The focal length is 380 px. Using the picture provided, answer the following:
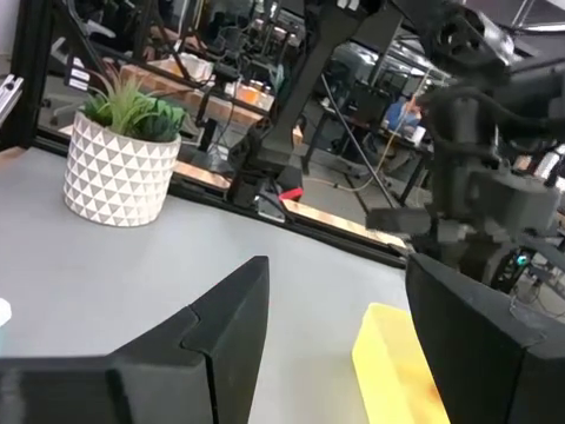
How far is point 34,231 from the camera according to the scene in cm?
44.3

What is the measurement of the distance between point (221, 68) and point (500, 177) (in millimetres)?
1599

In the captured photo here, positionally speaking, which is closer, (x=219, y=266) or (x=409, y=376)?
(x=409, y=376)

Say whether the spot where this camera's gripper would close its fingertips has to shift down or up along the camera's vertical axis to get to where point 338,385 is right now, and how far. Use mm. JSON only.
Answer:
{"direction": "down", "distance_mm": 163}

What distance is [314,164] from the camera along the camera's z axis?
184.38 inches

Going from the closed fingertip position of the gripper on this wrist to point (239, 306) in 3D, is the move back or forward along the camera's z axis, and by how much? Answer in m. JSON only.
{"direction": "back", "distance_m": 0.033}

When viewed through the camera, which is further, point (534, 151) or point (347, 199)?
point (347, 199)

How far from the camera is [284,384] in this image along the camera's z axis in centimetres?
37.2

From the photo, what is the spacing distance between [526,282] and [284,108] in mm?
3722

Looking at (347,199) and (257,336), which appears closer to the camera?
(257,336)

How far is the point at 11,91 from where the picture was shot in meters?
0.563

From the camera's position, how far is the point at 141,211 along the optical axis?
52.2cm

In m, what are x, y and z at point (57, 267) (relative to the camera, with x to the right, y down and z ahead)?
(-0.230, 0.057, 0.405)

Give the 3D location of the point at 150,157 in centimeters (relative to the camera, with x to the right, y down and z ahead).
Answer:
(-16.4, -6.8, 48.7)

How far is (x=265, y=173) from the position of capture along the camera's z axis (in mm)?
666

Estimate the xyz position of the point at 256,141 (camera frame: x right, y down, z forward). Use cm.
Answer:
(-4.2, -11.4, 62.4)

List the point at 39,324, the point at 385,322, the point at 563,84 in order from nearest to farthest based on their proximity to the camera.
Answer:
the point at 563,84 < the point at 39,324 < the point at 385,322

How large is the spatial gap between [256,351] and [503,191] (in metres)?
0.277

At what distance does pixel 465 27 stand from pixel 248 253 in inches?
15.45

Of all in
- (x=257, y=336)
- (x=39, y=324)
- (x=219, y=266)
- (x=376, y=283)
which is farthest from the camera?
(x=376, y=283)

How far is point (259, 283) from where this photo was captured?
0.291 ft

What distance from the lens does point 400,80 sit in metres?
4.577

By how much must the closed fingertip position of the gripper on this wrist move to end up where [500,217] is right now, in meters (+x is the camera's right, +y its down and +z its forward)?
(0.159, -0.014, 0.189)

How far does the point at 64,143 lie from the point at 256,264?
2.173 ft

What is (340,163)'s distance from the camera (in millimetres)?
4824

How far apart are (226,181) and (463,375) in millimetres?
692

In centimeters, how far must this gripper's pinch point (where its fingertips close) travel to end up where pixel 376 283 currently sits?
55.3
